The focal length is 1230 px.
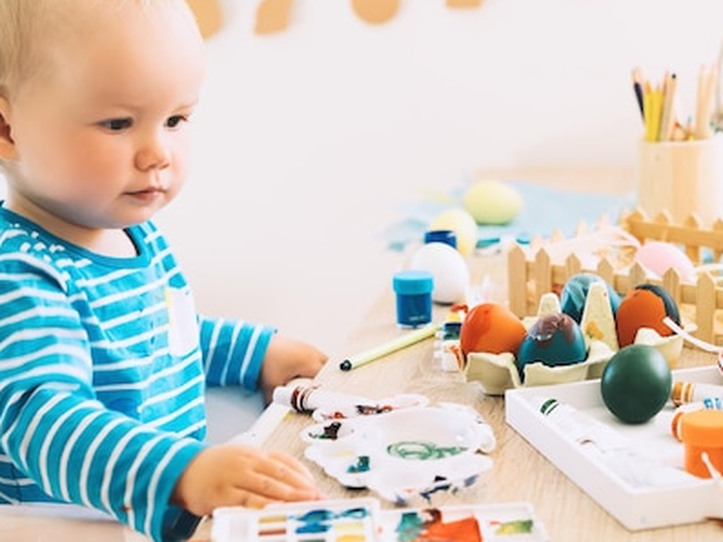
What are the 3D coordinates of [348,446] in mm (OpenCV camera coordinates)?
(-8, 119, 844)

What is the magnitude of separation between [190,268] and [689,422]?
5.83ft

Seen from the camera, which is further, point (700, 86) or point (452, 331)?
point (700, 86)

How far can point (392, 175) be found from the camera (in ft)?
7.66

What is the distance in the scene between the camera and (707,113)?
1497mm

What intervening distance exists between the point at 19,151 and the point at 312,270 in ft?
4.62

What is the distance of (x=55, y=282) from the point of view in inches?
38.7

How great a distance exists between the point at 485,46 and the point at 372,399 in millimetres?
1362

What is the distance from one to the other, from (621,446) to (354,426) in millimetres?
190

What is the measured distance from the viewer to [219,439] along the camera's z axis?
1.22m

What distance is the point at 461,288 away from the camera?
126cm

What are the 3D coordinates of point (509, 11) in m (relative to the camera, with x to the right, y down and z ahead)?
(0.26, -0.47, 2.20)

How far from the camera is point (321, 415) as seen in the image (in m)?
0.92

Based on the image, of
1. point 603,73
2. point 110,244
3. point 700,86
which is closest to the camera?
point 110,244

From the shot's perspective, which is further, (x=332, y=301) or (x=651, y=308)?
(x=332, y=301)

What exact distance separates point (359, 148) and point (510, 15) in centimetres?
38

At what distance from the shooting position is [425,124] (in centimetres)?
230

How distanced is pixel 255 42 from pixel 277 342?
1.23 meters

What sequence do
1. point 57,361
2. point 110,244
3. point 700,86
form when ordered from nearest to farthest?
point 57,361
point 110,244
point 700,86

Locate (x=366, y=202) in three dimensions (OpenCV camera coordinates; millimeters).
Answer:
(11, -130, 2352)

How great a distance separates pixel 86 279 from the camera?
104 cm

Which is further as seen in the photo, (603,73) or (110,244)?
(603,73)

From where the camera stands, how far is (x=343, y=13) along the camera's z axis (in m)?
2.30
